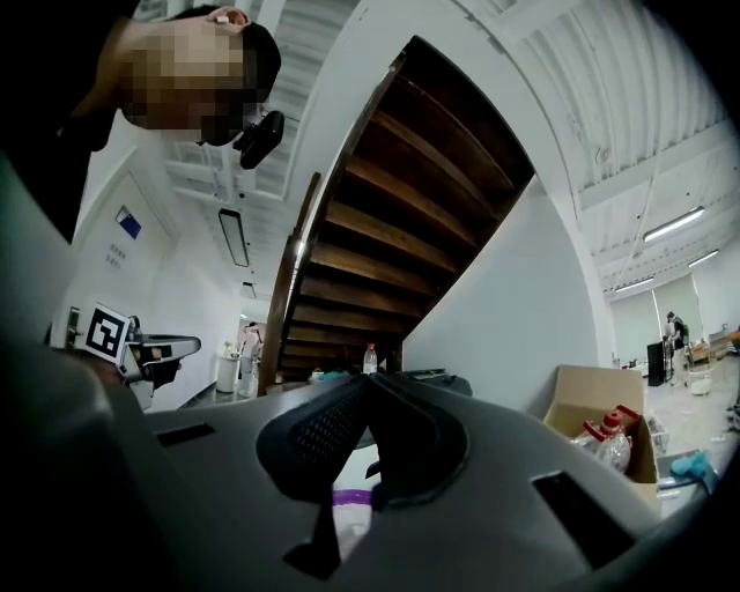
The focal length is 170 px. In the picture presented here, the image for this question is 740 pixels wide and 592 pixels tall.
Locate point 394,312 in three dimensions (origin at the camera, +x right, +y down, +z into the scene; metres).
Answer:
(0.226, 0.195, 1.567)

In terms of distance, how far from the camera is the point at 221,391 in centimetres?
280.5

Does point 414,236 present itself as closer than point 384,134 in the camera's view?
No

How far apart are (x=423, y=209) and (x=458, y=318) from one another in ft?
3.130

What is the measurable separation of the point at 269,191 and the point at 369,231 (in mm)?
1205

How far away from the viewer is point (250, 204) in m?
1.577

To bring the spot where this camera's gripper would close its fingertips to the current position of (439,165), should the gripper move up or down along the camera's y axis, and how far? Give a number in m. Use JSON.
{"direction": "up", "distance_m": 0.760}

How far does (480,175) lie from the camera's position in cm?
97.0

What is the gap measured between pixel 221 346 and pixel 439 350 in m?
4.419

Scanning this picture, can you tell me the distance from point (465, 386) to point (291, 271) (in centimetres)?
173.4

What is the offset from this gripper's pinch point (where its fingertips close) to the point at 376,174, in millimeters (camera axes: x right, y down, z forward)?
(42, -685, 734)

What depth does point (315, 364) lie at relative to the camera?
187.4cm

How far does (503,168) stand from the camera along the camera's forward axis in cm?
98.1

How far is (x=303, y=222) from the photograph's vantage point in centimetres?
126.8

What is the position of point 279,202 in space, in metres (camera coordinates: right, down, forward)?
(-0.945, -0.922, 1.596)

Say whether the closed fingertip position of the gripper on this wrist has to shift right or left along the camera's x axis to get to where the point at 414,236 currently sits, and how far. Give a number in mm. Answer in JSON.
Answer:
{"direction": "right", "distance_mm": 330}

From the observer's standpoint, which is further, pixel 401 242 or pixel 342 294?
pixel 342 294

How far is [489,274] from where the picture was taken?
1234 mm

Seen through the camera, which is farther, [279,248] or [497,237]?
[279,248]

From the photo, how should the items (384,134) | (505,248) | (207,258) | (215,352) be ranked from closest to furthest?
(384,134) → (505,248) → (207,258) → (215,352)

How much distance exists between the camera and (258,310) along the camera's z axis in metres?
4.400

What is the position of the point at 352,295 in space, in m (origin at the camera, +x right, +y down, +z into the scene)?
(-0.139, 0.033, 1.356)

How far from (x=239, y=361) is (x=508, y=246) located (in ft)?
16.200

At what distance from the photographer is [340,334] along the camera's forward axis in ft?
5.615

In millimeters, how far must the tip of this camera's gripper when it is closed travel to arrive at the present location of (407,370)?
1930

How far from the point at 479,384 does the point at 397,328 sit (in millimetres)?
937

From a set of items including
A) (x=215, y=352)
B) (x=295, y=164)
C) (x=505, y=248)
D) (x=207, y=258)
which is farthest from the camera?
(x=215, y=352)
